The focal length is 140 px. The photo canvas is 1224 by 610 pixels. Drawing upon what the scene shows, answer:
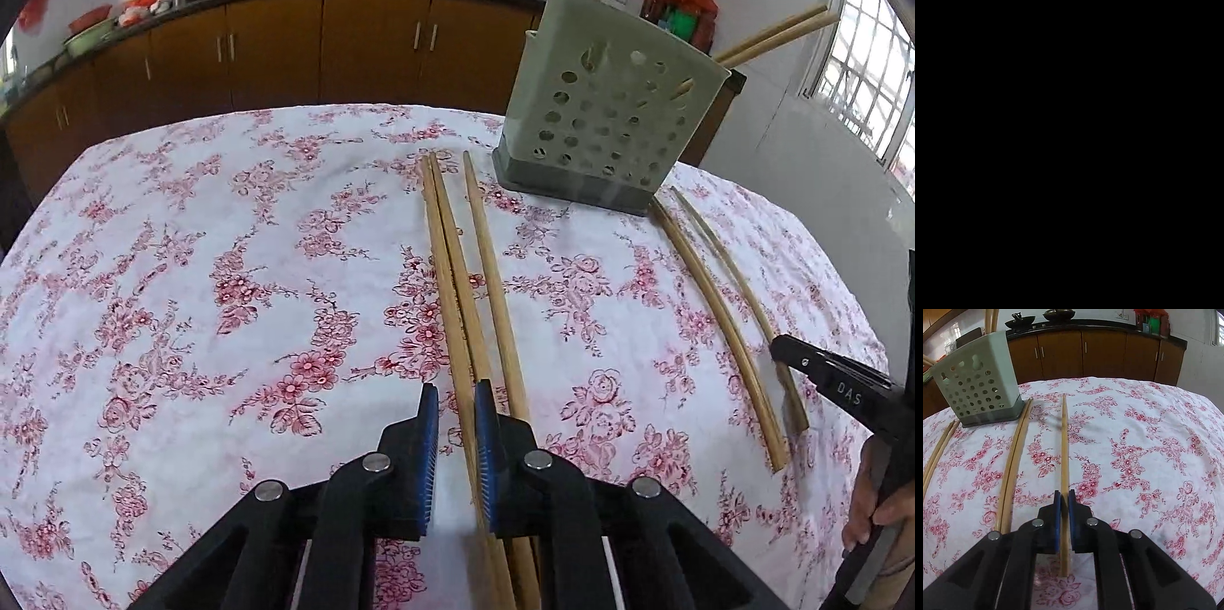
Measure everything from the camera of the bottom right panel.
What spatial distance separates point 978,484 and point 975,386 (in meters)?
0.139

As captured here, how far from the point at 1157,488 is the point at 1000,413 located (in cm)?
23.9

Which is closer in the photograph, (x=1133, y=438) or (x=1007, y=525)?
(x=1007, y=525)

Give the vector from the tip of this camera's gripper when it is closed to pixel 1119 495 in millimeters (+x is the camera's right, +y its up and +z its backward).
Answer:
(52, 3, -1)

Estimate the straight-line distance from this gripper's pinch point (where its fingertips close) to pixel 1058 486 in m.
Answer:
0.016

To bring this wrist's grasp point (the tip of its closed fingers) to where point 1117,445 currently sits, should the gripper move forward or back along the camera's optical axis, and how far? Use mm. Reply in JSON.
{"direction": "forward", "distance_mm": 41}

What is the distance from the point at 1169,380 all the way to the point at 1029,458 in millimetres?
1800

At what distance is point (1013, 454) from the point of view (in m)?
0.158

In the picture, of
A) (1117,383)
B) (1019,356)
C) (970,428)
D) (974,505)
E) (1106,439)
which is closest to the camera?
(974,505)

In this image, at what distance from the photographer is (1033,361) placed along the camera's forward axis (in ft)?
3.362

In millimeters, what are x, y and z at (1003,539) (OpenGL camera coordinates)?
(-36, -43, -60)

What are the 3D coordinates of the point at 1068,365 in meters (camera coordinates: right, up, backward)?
(-0.028, 0.863, -1.105)

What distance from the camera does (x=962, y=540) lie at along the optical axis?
0.320 feet

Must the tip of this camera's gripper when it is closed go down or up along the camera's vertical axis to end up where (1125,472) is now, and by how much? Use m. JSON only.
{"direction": "up", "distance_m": 0.023}

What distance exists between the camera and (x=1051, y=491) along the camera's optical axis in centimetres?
13.5

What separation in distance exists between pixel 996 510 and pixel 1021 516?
0.029 m

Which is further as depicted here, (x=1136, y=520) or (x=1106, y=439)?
(x=1106, y=439)

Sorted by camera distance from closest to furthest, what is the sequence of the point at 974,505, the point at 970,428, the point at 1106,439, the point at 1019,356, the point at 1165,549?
the point at 1165,549, the point at 974,505, the point at 1106,439, the point at 970,428, the point at 1019,356

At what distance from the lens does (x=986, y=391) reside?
161 mm

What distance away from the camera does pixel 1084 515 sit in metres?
0.086

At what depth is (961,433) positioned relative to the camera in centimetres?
20.1

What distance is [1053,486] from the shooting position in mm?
138

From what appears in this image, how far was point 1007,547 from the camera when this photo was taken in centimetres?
5.9

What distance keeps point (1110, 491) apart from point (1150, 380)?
5.331 ft

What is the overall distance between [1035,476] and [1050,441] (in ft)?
0.171

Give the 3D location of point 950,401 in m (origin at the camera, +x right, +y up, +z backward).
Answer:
(-0.206, 0.101, -0.159)

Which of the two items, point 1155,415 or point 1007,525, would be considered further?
point 1155,415
